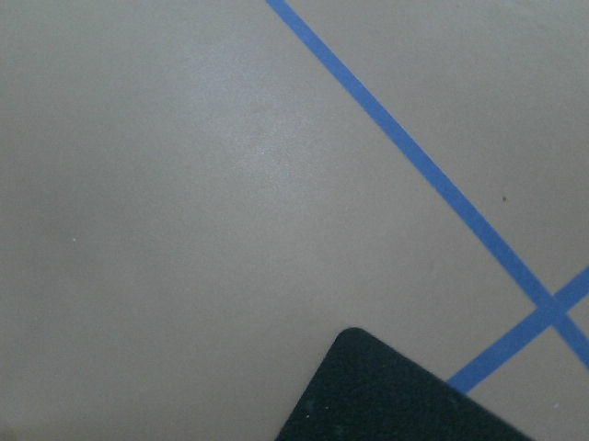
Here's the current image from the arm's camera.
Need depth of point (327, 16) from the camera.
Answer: 28 cm
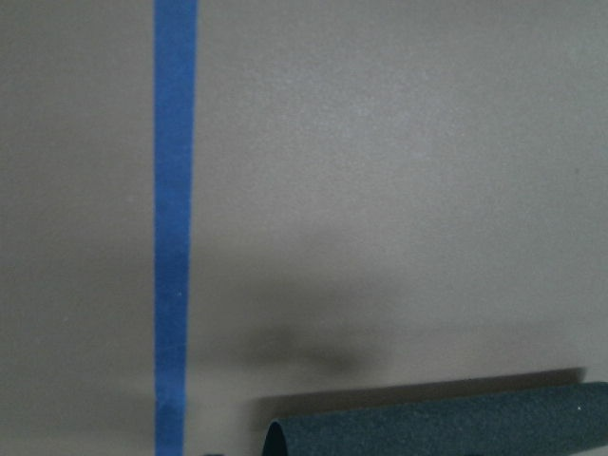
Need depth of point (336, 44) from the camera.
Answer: 12 cm
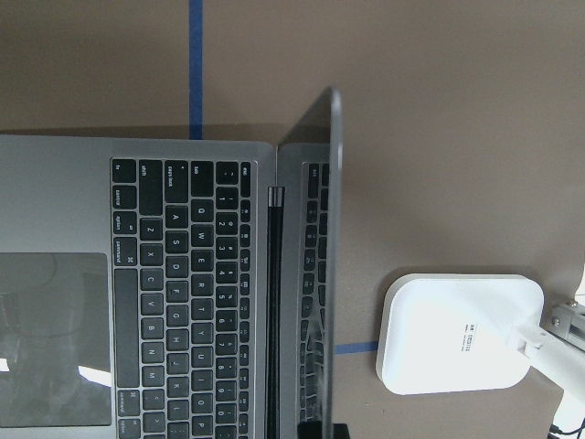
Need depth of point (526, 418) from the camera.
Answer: 47 cm
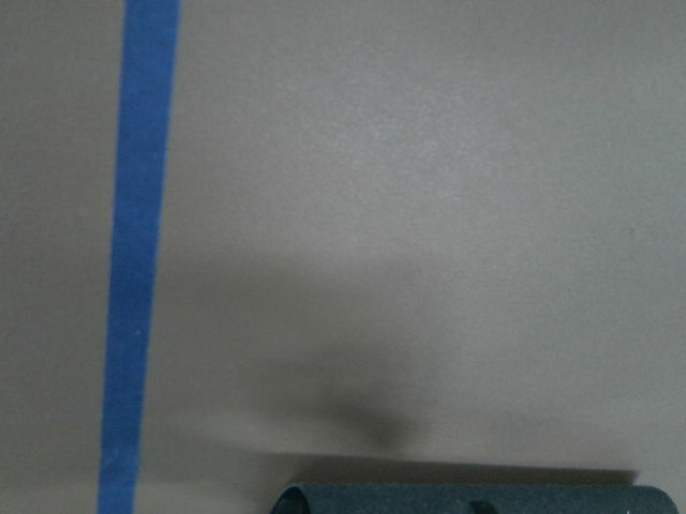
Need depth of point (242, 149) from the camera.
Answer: 12 cm
